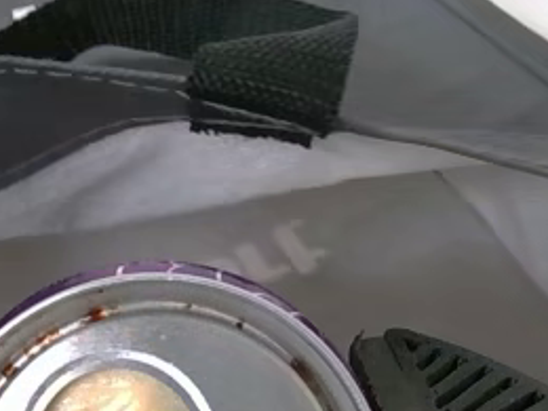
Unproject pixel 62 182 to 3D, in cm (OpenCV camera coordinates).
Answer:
(-4.4, -0.5, 17.1)

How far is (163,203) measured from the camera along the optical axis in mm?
193

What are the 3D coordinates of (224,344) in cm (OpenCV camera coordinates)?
(-0.6, 1.7, 9.8)

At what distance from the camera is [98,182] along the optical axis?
177mm

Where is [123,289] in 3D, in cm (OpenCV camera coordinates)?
(-1.8, 1.0, 9.8)

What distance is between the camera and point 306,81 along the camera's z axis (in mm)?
149

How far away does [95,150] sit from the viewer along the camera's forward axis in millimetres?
167

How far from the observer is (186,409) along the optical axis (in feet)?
0.314

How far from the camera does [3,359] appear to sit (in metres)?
0.095

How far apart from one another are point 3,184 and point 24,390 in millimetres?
77

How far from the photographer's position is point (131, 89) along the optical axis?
0.509 ft

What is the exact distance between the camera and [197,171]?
0.608 ft

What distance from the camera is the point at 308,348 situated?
100 mm
